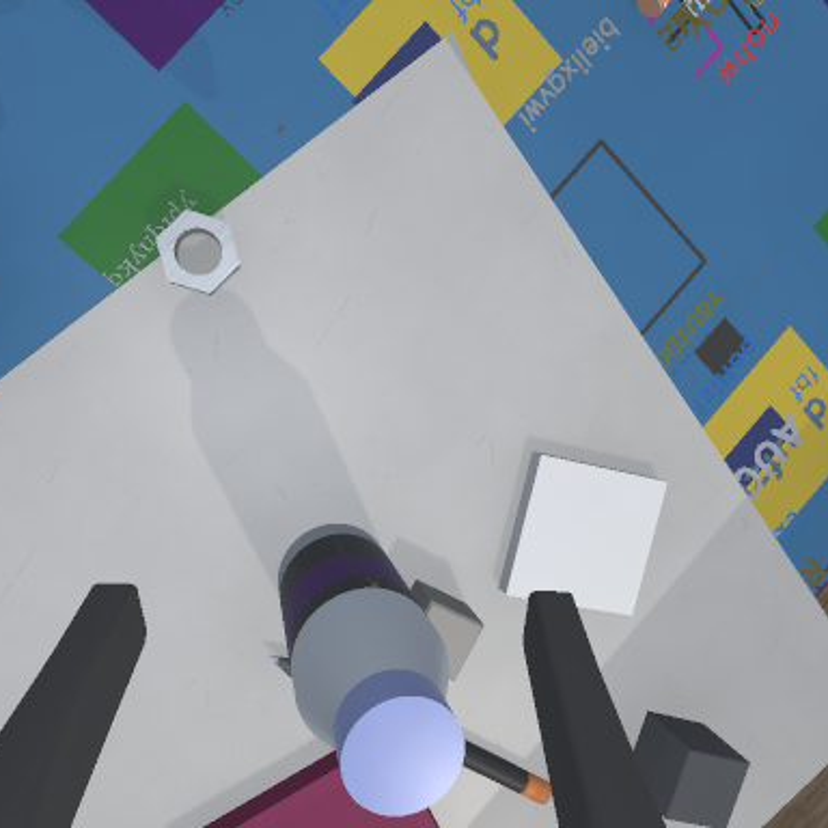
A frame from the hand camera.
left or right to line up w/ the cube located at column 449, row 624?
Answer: right
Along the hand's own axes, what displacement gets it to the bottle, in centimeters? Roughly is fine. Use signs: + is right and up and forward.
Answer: 0, -5, 3
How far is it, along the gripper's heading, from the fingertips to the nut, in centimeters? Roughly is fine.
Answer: 15
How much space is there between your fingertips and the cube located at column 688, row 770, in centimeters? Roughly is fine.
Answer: 24
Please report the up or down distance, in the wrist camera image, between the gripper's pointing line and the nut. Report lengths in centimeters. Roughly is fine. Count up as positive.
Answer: 3
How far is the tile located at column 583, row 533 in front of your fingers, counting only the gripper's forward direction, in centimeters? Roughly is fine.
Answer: 14
